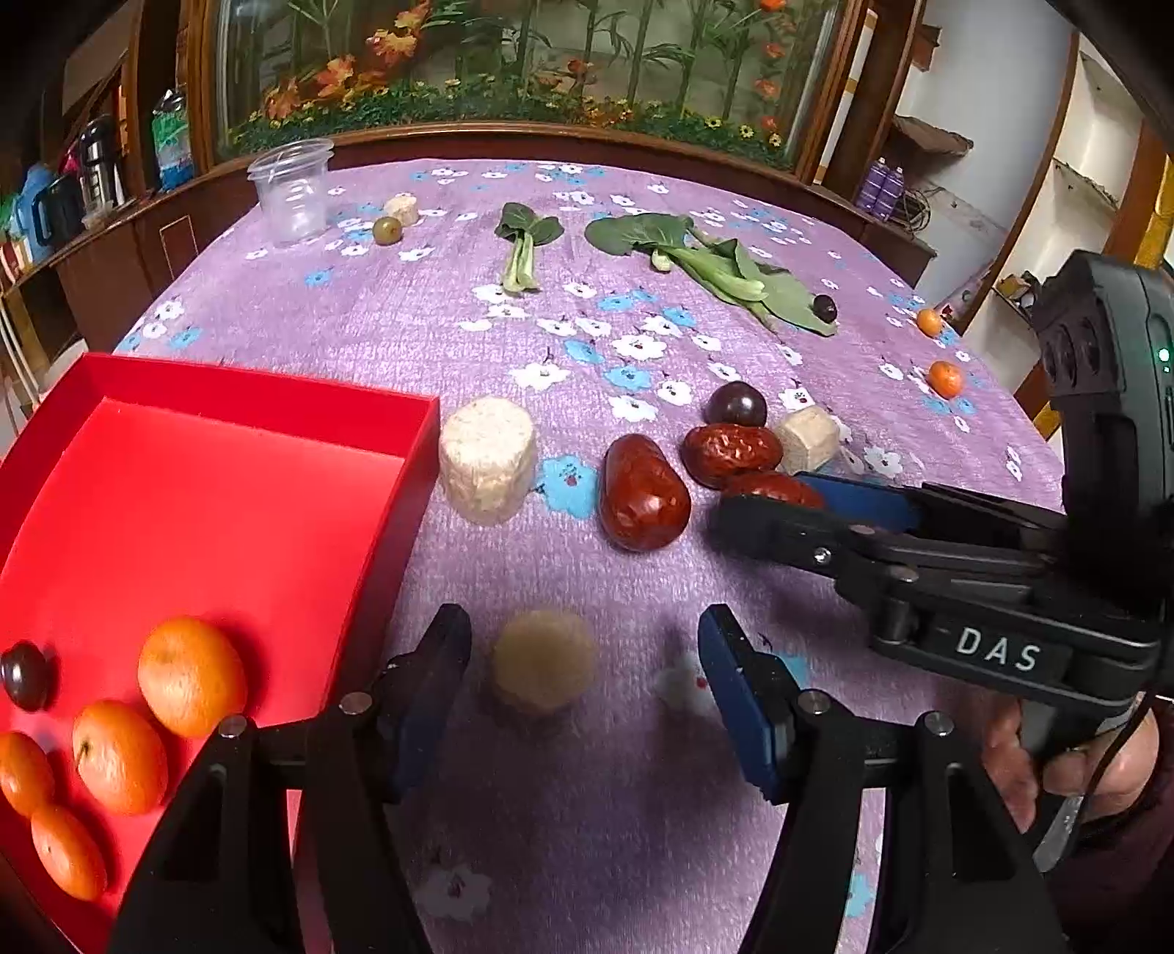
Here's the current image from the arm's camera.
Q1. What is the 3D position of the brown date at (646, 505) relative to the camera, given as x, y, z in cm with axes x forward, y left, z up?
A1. (14.3, -1.9, -0.4)

